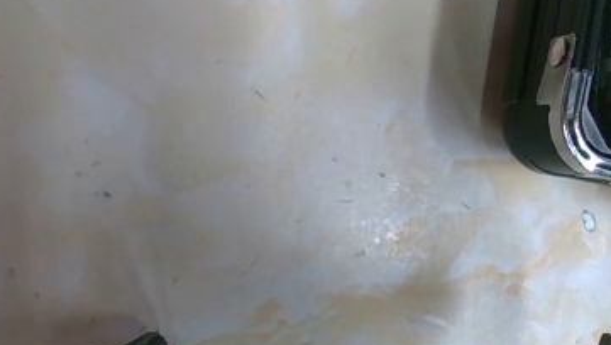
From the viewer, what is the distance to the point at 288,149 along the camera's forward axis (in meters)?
0.163

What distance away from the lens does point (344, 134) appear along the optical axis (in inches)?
6.54

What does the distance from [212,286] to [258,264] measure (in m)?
0.011

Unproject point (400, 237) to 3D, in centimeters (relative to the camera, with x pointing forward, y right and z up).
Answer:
(17.0, 2.2, -1.5)

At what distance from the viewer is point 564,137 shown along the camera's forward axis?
145 millimetres

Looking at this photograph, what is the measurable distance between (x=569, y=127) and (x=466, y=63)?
1.44 inches

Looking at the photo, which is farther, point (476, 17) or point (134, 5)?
point (476, 17)

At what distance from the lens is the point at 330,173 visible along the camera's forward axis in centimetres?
16.5

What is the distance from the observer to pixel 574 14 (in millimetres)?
147

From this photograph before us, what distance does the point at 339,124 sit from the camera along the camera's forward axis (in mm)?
166

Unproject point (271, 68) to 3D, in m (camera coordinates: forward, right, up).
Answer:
(0.162, -0.007, 0.022)

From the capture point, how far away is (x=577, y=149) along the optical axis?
0.146m

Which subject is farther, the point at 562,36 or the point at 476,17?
the point at 476,17

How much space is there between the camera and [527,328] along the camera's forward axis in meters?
0.180

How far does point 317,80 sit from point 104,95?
0.044m

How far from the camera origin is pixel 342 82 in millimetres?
166

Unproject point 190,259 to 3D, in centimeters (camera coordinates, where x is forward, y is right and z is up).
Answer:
(15.7, -2.4, -1.9)

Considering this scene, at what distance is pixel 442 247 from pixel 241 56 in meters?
0.064

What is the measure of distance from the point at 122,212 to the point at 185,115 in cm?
2.4

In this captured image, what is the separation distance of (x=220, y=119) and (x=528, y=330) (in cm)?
9.3

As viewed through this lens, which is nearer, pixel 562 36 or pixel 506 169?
pixel 562 36
